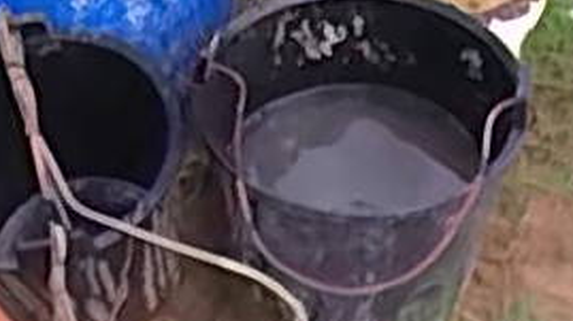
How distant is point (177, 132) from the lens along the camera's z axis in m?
1.584

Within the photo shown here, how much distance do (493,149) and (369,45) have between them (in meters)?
0.280

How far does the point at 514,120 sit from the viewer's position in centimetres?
146.8

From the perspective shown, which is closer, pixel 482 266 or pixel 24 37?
pixel 24 37

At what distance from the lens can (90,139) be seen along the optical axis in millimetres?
1818

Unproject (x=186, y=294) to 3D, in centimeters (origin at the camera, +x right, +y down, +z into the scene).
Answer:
(-13.2, 17.7, 168.4)

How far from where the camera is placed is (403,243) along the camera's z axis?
146.2cm

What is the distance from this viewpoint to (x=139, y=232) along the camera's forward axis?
141.3cm

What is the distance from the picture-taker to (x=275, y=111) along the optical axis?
169.2cm

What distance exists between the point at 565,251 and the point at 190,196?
52.5cm

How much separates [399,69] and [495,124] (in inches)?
9.35

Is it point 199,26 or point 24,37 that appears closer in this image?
point 24,37

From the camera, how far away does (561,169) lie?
6.046 ft

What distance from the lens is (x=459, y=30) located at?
1601mm

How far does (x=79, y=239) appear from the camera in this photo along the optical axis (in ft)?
4.651

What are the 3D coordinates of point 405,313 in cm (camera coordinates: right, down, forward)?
(13.9, 17.9, 150.5)

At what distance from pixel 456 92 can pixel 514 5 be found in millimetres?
142

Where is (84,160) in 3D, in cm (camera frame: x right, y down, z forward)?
(-28.9, 0.0, 181.1)

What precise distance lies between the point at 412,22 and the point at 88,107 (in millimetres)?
494

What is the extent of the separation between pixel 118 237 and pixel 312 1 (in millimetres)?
409
